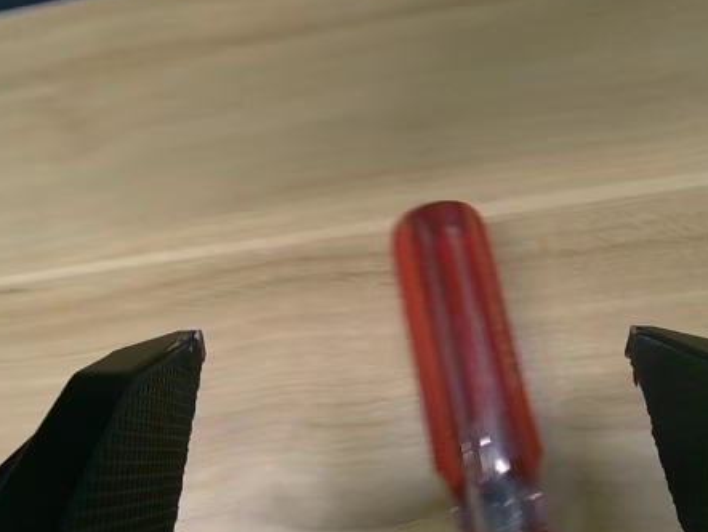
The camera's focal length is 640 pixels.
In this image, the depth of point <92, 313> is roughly 17.9 cm.
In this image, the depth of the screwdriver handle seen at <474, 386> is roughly 13.9 cm.
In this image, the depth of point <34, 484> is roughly 6.2 cm.
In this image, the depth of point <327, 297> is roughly 16.5 cm.
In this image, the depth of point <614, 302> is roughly 14.9 cm.
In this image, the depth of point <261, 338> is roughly 16.4 cm.
